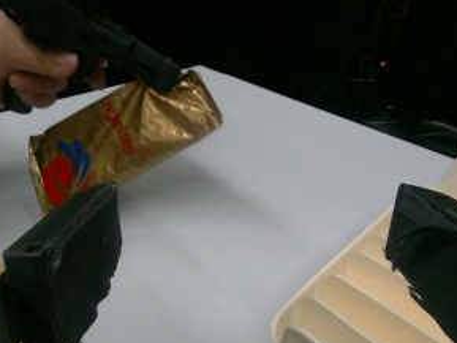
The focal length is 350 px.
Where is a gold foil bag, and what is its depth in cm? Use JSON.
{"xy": [141, 124], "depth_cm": 29.2}
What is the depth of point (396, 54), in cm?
196.4
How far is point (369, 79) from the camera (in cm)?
187.8
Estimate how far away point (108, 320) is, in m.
0.249
